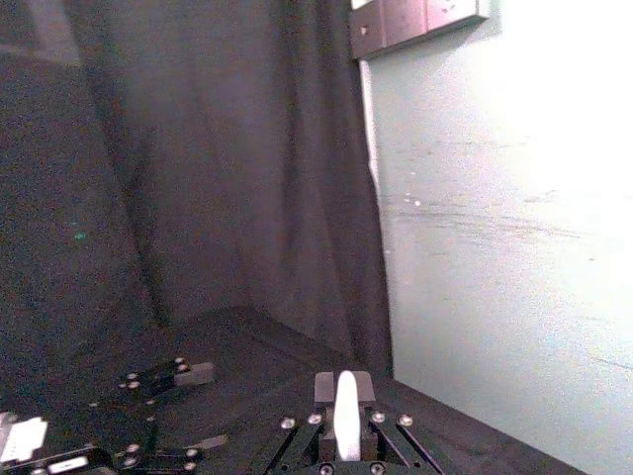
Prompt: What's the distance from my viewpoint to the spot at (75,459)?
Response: 11.2 in

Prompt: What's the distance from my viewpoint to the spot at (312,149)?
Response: 32.1 in

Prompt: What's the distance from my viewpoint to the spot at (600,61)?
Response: 20.1 in

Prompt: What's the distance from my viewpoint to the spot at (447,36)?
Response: 25.9 in

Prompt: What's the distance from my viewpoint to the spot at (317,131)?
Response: 31.8 in

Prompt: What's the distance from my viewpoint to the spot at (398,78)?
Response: 29.7 in

